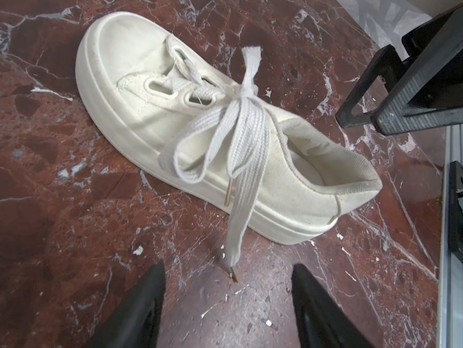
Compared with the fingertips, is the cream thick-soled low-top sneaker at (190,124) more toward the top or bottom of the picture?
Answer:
top
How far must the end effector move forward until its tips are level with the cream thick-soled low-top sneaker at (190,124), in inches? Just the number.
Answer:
2.5
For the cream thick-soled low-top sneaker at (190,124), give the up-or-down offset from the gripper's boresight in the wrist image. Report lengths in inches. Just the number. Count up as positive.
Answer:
1.6
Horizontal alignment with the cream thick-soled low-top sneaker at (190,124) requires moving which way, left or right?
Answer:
left
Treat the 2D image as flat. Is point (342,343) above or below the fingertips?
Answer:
below
